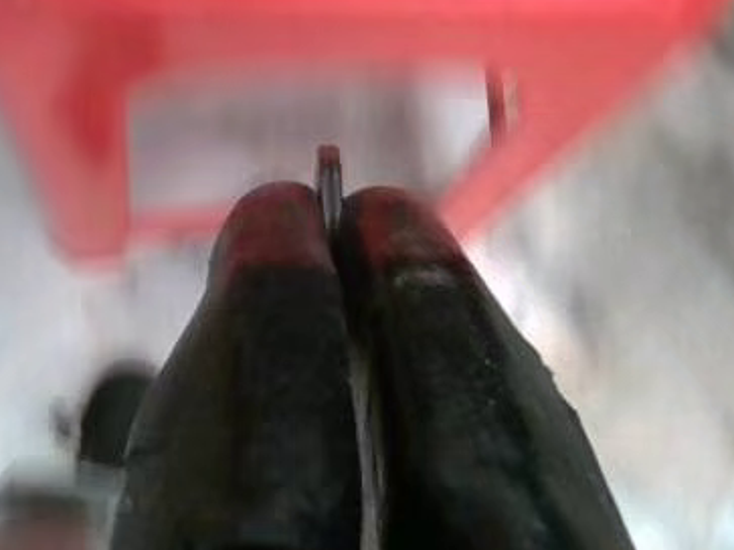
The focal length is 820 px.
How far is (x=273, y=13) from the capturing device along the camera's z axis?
0.745ft

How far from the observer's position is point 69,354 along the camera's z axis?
0.62 metres

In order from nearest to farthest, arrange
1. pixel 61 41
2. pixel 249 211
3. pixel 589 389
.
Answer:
pixel 249 211, pixel 61 41, pixel 589 389

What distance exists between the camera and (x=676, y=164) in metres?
0.74

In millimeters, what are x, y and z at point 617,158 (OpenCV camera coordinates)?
(216, -102, 731)

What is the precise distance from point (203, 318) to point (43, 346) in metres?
0.60

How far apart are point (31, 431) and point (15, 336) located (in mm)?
73

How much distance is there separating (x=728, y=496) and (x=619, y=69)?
56.1 centimetres

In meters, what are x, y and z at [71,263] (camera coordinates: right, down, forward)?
(-0.234, -0.008, 0.627)

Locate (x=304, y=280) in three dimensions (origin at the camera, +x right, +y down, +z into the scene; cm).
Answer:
(-0.5, 0.0, 6.8)

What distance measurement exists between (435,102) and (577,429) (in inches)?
25.97

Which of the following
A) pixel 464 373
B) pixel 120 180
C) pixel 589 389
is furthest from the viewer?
pixel 589 389

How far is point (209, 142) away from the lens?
2.161ft

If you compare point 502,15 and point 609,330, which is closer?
point 502,15

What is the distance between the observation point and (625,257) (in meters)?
0.73

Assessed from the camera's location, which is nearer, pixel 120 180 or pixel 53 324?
pixel 120 180

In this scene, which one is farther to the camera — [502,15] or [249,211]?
[502,15]

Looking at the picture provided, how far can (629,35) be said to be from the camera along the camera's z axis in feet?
0.83

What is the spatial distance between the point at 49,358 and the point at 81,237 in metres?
0.15

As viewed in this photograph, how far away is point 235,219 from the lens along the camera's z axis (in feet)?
0.27

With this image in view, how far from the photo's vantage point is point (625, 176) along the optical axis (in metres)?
0.73

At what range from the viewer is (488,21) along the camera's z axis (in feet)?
0.79

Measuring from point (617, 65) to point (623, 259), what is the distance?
477mm
